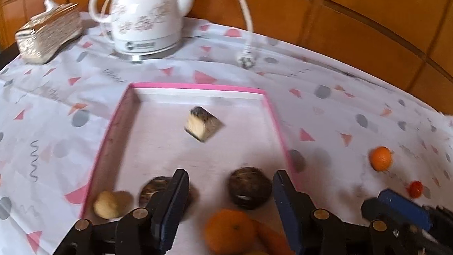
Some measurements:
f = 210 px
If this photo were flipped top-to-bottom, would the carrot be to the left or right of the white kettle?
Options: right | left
right
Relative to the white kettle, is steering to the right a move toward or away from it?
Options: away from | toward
away from
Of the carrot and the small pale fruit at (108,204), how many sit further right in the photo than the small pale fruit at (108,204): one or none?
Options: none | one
one
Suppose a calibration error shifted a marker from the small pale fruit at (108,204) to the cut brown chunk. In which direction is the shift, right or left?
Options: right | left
right
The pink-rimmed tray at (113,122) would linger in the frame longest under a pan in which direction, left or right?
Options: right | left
left
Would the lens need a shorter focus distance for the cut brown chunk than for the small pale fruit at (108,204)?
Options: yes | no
no
